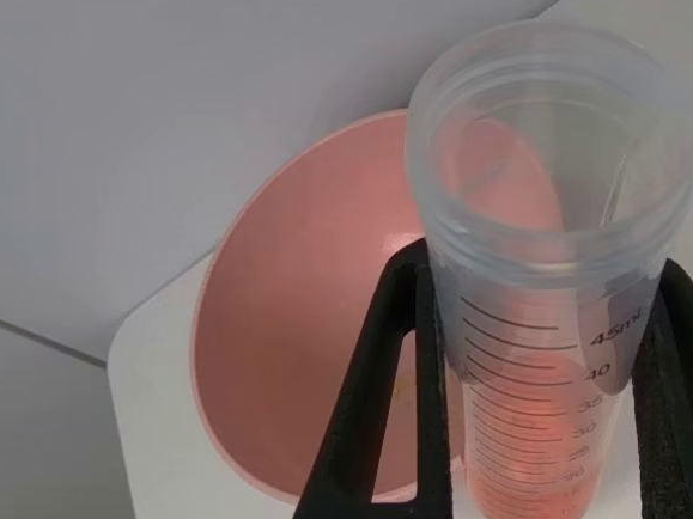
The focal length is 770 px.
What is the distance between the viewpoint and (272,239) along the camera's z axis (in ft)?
1.065

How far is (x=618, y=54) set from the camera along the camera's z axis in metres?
0.096

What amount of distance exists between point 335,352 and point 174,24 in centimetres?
15.0

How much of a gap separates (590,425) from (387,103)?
29.8cm

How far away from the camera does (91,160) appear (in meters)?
0.366

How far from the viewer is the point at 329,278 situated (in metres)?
0.337

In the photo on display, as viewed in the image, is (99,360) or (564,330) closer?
(564,330)

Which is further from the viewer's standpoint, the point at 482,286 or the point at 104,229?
the point at 104,229

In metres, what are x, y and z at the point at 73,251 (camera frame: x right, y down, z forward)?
(-0.131, -0.003, 0.402)

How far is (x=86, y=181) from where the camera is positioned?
1.223 ft

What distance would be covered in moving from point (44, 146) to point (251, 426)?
154 mm

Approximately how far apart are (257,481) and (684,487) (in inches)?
7.86

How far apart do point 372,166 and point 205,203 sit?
0.389ft

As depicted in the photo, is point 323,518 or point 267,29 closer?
point 323,518

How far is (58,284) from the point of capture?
1.353 feet

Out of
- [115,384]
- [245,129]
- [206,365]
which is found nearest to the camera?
[206,365]

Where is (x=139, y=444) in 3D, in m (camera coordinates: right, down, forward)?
(-0.101, 0.093, 0.402)

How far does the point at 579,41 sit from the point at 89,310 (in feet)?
1.240

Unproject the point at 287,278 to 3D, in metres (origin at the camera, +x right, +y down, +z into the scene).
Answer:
(-0.023, 0.008, 0.330)

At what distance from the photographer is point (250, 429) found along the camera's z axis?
0.292 metres

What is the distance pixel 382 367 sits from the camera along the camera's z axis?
0.105 metres

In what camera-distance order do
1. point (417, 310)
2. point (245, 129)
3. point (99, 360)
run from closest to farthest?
point (417, 310) < point (245, 129) < point (99, 360)

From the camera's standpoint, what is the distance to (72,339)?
445mm
